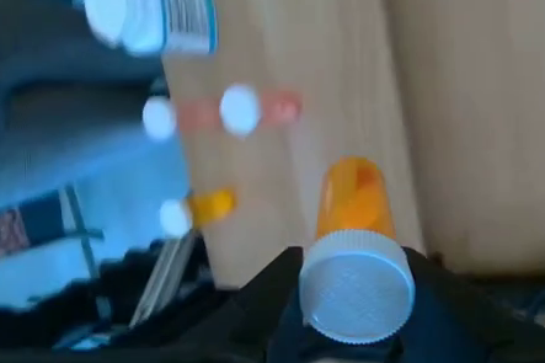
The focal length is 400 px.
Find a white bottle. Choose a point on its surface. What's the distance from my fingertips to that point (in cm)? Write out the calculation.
Where the fingertips would meet: pixel (354, 258), depth ≈ 10.9 cm
White bottle: pixel (149, 9), depth ≈ 24.3 cm
Ahead = object depth - fingertip depth = 24.3 - 10.9 = 13.4 cm
Right of the fingertips ≈ -11.4 cm
Down from the fingertips ≈ -13.1 cm
Distance = √(ahead² + right² + down²) = √(13.4² + (-11.4)² + (-13.1)²) = 21.9 cm
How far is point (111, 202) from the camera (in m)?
1.696
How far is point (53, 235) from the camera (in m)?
1.943
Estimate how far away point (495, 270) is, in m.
0.284
